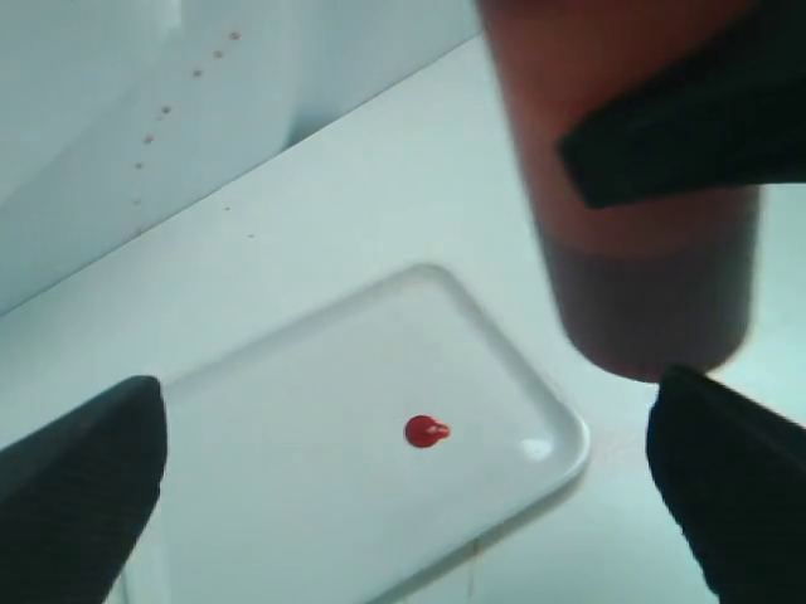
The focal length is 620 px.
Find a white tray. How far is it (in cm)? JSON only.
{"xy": [300, 497], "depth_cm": 35.4}
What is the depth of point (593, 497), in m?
0.323
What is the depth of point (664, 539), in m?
0.303
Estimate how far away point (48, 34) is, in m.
0.391
